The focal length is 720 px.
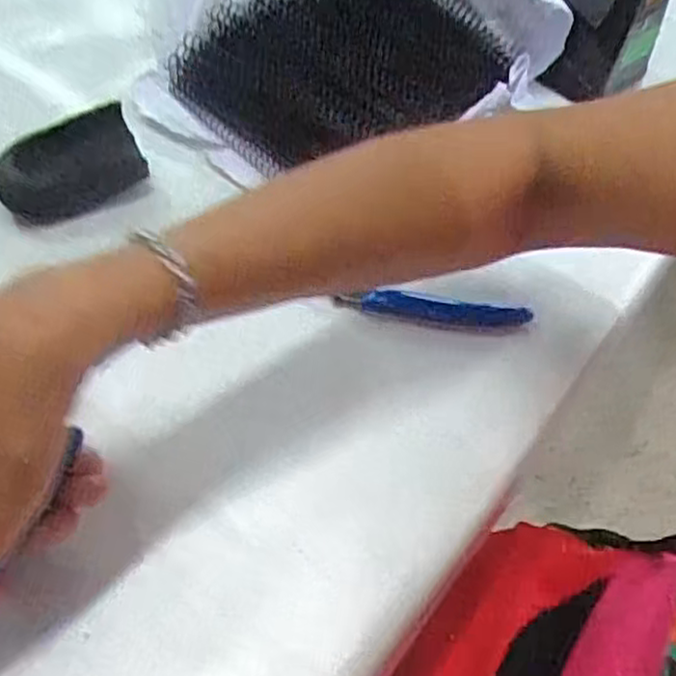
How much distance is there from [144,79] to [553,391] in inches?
13.85

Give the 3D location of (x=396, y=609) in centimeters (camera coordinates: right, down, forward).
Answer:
(2.6, 11.7, 31.6)

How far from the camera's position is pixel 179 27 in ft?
1.68

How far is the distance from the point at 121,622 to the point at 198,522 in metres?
0.05

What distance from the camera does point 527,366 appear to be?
0.40 metres

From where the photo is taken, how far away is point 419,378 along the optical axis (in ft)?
1.26

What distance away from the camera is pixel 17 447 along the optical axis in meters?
0.23

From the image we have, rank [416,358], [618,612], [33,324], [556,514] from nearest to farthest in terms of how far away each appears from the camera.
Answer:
[33,324] → [416,358] → [618,612] → [556,514]

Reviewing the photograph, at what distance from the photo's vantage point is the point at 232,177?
464 mm

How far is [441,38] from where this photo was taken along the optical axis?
21.29 inches

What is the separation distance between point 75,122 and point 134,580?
27.9 cm

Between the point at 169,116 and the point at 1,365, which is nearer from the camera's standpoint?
the point at 1,365

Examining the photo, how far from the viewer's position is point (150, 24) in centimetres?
52.5

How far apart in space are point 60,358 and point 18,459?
0.03m

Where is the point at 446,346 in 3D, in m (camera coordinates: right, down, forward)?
(0.060, 0.005, 0.399)

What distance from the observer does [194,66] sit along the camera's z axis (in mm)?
501

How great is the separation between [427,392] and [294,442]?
0.08 meters

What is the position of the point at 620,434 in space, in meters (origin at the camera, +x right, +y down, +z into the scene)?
(0.528, 0.180, 1.343)

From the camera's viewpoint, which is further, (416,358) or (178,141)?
(178,141)

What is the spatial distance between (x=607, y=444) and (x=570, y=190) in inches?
45.13

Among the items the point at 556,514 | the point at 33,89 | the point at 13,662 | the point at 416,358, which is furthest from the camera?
the point at 556,514

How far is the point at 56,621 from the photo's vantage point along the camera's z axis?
299 mm
